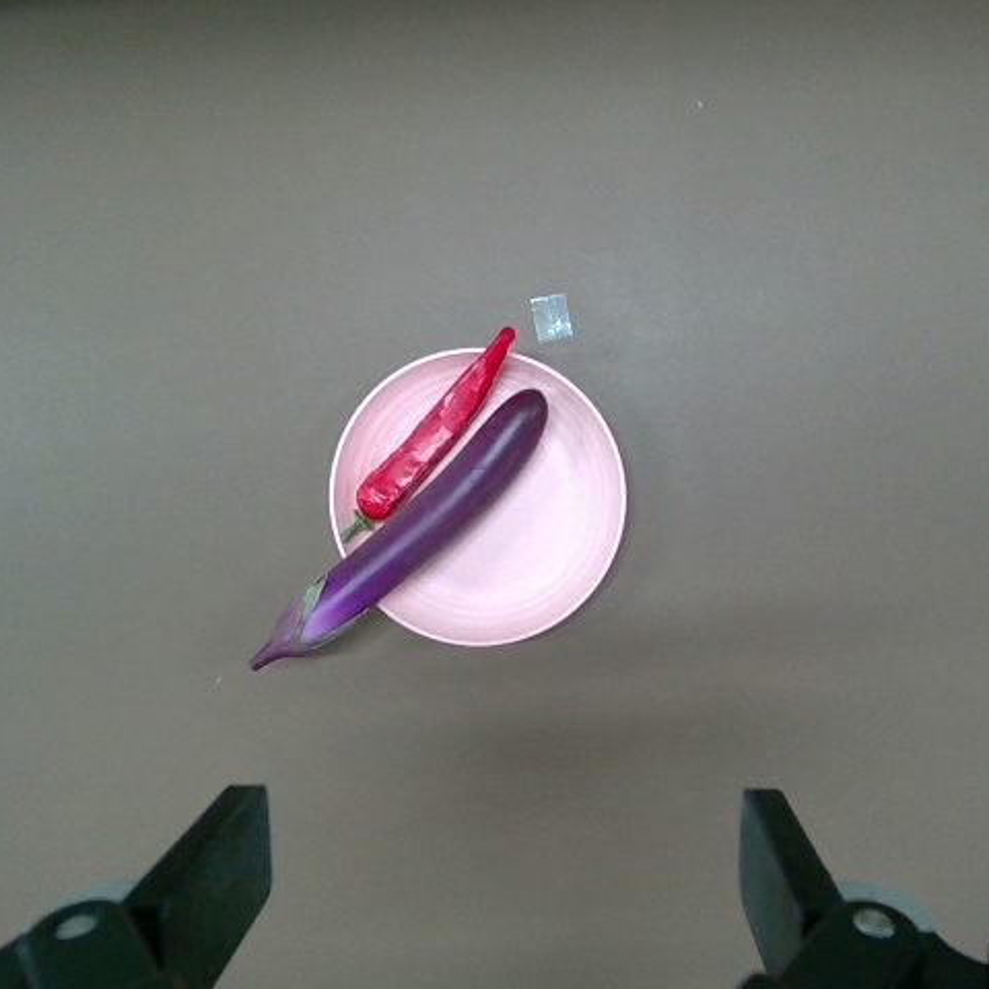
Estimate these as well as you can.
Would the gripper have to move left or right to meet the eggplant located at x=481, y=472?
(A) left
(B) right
A
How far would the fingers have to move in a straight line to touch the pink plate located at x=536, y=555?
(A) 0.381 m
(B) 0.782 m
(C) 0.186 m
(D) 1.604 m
A
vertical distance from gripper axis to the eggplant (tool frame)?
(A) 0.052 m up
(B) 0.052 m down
A
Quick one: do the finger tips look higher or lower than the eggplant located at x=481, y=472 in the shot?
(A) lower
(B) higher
A
